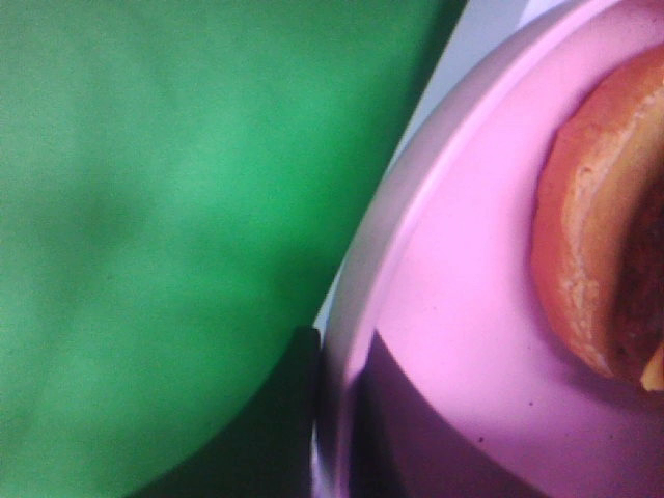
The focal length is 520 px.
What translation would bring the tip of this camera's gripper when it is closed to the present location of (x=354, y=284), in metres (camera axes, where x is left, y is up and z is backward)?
(-0.004, 0.021, 0.023)

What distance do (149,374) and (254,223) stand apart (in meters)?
0.06

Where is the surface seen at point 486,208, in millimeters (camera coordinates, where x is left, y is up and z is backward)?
(-38, 6, -128)

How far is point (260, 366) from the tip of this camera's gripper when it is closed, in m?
0.08

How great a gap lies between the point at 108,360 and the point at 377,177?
0.11 meters

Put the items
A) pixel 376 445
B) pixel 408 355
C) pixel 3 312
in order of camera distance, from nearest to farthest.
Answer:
pixel 376 445
pixel 408 355
pixel 3 312

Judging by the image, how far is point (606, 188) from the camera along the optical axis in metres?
0.13

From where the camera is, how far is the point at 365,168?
19.7 cm

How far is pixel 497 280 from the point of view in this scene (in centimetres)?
13.6

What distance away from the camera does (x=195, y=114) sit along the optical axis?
6.29 inches

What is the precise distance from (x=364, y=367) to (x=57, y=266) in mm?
102

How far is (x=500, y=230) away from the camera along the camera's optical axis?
132 millimetres

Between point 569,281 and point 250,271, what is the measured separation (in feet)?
0.34

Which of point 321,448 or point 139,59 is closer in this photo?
point 321,448

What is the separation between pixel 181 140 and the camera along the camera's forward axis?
0.524ft

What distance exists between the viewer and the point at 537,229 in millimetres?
136

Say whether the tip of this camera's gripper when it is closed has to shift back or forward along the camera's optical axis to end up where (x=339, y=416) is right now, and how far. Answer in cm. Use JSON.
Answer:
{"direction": "back", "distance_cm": 2.7}

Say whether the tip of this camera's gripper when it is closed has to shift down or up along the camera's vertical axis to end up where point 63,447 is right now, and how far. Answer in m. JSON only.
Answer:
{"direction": "down", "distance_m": 0.037}

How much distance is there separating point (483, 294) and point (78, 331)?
0.12 meters

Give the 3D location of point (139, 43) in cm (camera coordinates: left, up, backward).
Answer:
(5.4, 5.3, -14.7)

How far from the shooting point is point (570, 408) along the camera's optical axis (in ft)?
0.51

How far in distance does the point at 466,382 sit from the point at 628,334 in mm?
45

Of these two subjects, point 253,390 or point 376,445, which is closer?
point 376,445

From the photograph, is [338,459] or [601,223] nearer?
[338,459]

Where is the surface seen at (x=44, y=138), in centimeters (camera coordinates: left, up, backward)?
(7.8, 2.5, -14.1)

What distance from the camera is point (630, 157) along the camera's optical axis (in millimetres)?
127

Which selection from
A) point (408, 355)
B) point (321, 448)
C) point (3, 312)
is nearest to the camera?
point (321, 448)
